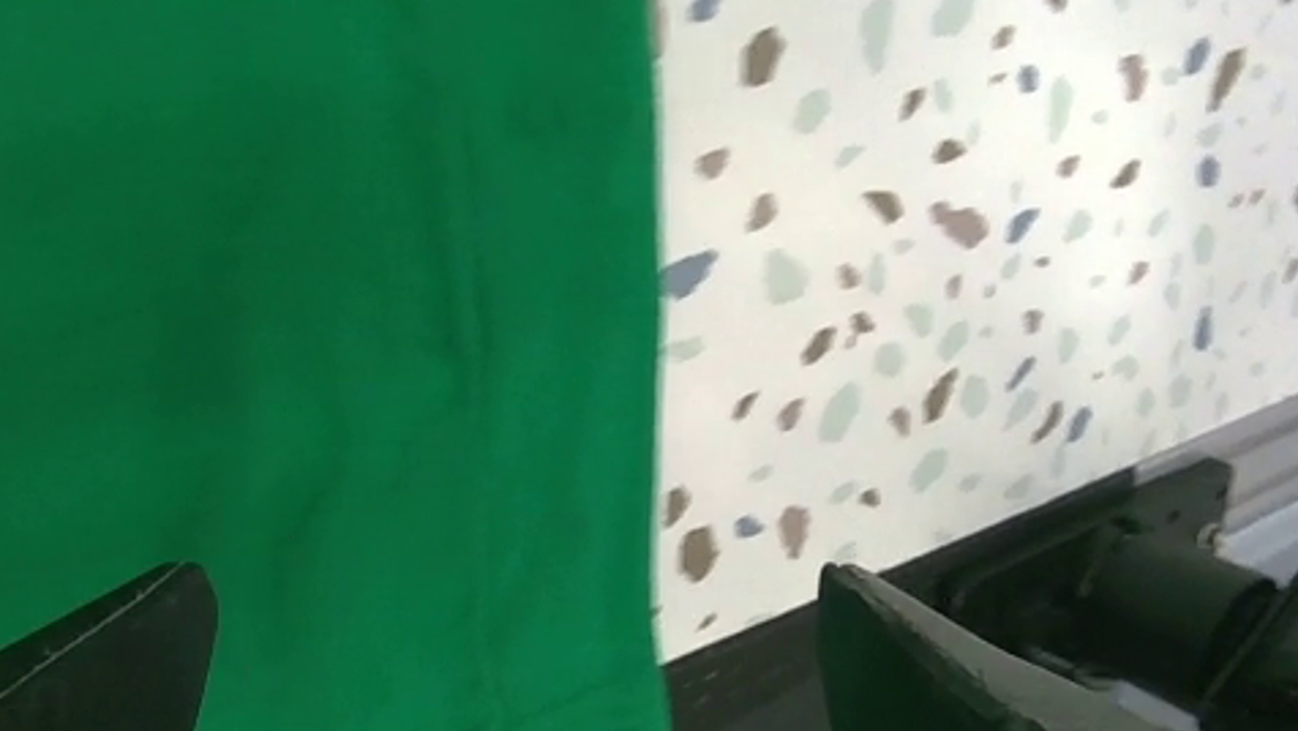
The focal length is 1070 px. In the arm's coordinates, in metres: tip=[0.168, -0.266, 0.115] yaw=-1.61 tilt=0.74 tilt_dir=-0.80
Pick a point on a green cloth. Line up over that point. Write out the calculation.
Green cloth: at (164, 115)
Going straight down, the gripper lands at: (276, 395)
Gap right in the image: about -0.018 m
Gap up in the image: about 0.059 m
Image right, in the arm's axes = (cos(yaw), sin(yaw)) = (cos(-1.61), sin(-1.61)) = (-0.039, -0.999)
Image up, in the arm's axes = (-sin(yaw), cos(yaw)) = (0.999, -0.039)
Move = gap right * image right + gap up * image up = -0.018 * (-0.039, -0.999) + 0.059 * (0.999, -0.039) = (0.060, 0.016) m
Goal = tip + move = (0.168, -0.266) + (0.060, 0.016) = (0.228, -0.250) m
Length of the move = sqrt(0.060^2 + 0.016^2) = 0.062 m
Lined up already (within 0.02 m)? 0.062 >= 0.02, so no
